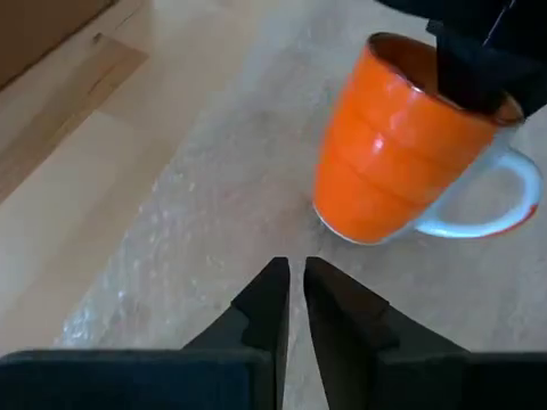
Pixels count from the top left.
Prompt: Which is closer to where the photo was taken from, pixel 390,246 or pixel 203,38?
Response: pixel 390,246

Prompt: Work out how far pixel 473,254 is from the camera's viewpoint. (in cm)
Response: 27.6

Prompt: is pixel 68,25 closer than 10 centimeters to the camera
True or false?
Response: False

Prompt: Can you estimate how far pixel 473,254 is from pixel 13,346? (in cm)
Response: 29.8

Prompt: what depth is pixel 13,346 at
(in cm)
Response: 17.9

